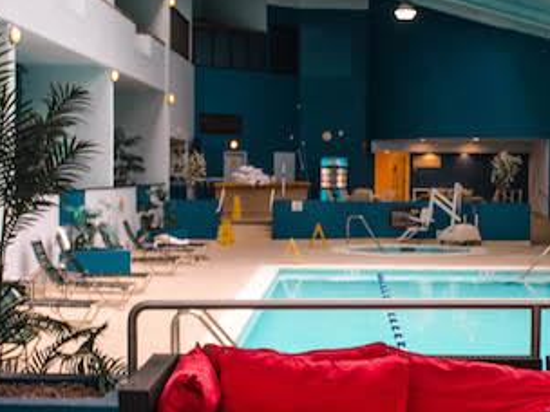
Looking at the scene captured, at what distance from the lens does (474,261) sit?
16.0 metres

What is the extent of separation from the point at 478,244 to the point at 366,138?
8.65 meters

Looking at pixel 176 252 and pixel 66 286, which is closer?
pixel 66 286

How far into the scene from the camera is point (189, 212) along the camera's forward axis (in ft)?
68.1

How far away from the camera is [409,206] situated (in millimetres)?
21049

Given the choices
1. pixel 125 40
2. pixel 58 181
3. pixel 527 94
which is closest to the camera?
pixel 58 181

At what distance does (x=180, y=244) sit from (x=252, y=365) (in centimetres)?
1179

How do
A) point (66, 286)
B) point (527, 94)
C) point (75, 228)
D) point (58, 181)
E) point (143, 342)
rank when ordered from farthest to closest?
point (527, 94) > point (75, 228) > point (66, 286) > point (143, 342) > point (58, 181)

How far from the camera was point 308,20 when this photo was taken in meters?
27.0

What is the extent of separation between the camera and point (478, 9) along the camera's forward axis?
23.4 metres

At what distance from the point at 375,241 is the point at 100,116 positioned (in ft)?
20.3

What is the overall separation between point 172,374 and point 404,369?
0.90 m

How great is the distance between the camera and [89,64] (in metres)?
16.5

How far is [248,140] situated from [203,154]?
57.2 inches

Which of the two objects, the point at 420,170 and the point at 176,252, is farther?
the point at 420,170

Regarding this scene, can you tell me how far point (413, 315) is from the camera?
10488mm

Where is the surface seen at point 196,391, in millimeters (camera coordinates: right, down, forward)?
(-280, 667, 3428)

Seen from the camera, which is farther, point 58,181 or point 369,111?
point 369,111

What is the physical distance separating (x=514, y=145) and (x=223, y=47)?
895 cm

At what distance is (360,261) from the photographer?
52.5 feet

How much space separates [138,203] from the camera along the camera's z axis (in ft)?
63.2

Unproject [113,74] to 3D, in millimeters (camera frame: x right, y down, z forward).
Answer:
(-2877, -2344, 17215)

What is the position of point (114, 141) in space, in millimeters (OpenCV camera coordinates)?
(-3171, -1278, 19171)
